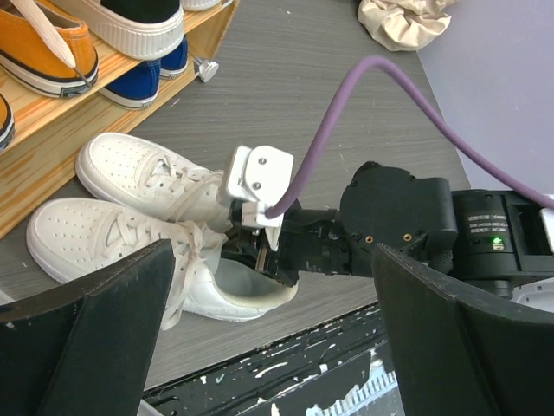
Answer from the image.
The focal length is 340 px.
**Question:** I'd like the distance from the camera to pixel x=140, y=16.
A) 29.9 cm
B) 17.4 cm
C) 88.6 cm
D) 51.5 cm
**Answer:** A)

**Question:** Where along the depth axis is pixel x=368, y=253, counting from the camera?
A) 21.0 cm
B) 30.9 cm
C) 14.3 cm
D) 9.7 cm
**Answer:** A)

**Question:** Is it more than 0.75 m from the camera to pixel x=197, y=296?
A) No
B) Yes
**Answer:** A)

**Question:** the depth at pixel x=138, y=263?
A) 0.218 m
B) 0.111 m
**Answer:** B)

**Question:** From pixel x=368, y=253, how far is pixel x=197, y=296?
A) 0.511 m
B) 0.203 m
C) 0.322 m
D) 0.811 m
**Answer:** B)

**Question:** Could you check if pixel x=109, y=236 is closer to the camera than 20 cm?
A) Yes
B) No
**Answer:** B)

